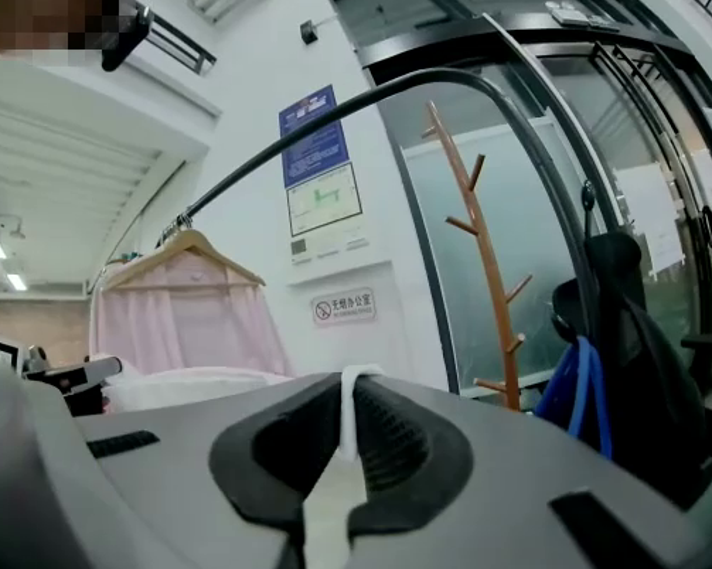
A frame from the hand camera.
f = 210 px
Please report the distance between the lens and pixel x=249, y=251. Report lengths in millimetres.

It's about 890mm away.

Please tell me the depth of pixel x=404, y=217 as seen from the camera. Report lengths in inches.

25.6in, roughly.

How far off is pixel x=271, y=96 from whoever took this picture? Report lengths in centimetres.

87.0cm from the camera.

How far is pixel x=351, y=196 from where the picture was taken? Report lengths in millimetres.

Somewhere near 705mm.

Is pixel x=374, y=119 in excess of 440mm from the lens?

Yes.

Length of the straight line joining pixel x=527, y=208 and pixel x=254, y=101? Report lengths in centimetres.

Roughly 163.6cm.

